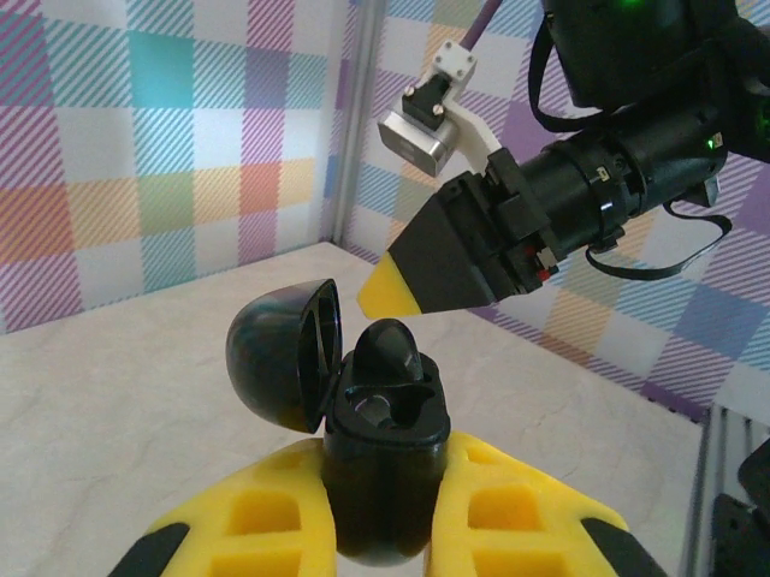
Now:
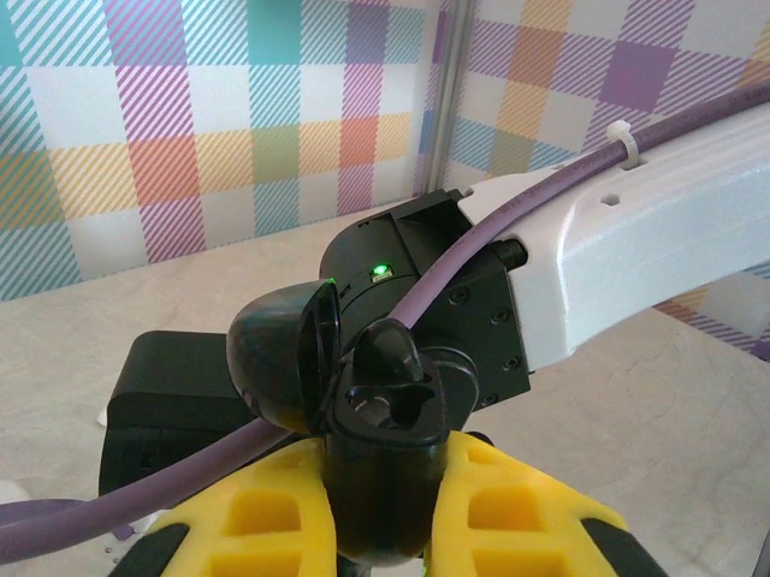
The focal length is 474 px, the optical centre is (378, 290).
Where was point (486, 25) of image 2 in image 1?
[388, 76]
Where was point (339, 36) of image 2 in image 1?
[237, 80]
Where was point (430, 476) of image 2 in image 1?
on the gripper
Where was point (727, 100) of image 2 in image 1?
moved
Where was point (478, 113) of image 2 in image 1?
[382, 160]
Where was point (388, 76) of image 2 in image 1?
[289, 121]
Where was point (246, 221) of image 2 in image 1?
[132, 276]
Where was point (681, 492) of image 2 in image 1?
hidden
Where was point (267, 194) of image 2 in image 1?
[157, 245]
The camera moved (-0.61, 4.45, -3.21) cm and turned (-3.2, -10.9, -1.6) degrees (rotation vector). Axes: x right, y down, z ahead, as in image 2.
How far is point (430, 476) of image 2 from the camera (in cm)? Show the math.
Match in image 1: it moves with the camera, so can't triangulate
Depth ≈ 7.1 cm
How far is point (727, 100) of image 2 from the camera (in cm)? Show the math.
Match in image 1: it moved, so can't triangulate
Depth ≈ 16.6 cm
